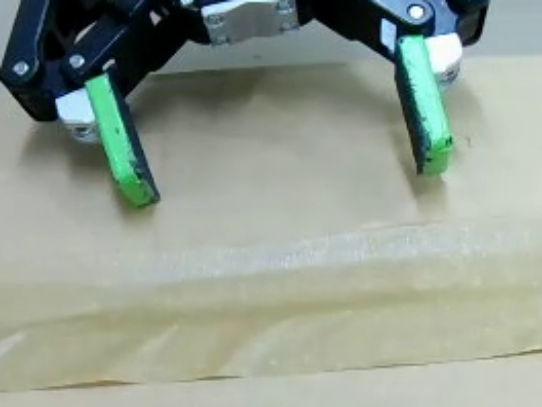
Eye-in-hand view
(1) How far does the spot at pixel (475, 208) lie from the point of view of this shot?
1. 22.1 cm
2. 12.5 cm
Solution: 1
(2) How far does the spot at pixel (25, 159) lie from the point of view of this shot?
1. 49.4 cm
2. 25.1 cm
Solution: 2
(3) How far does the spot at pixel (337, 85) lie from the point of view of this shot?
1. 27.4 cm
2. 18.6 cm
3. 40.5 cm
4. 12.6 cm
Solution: 1
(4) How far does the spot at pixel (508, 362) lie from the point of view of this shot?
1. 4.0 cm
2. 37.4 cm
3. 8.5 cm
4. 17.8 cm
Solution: 4
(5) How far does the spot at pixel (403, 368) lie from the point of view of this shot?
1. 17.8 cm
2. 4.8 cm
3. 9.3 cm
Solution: 1
